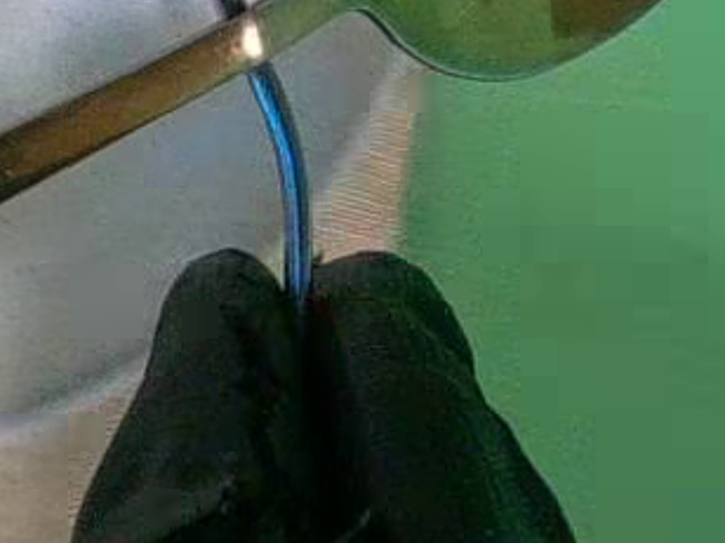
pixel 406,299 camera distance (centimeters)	9
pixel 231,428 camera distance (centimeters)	7
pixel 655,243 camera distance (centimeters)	22
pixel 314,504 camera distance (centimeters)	7
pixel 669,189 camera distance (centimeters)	22
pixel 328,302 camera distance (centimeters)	9
